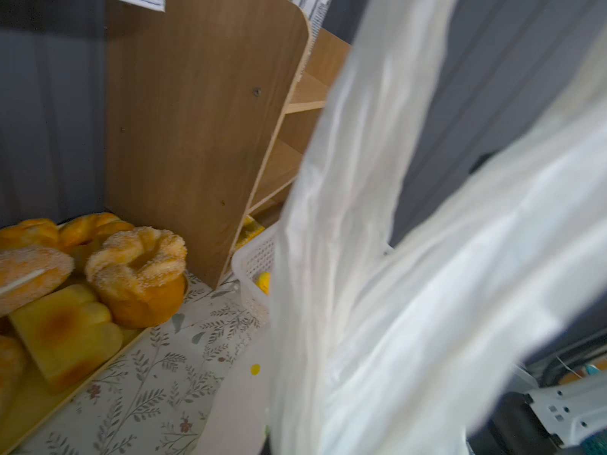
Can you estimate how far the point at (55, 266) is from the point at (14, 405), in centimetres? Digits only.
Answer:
13.5
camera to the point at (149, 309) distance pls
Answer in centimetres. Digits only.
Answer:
34.0
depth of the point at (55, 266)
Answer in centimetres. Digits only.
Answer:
30.6
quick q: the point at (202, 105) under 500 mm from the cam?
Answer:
Yes.
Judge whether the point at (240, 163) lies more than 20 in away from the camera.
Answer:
No.
